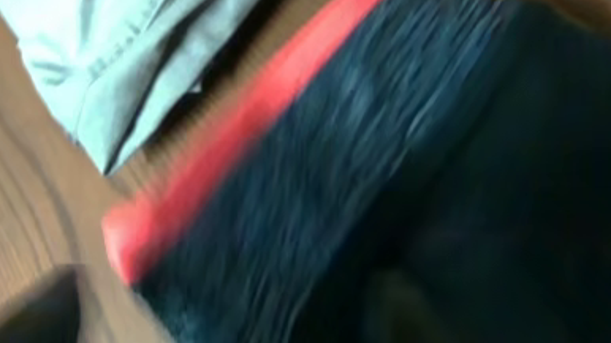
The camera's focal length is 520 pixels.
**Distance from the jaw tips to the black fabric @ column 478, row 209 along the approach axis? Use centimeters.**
6.0

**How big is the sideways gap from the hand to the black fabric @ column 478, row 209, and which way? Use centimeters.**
right 7.5

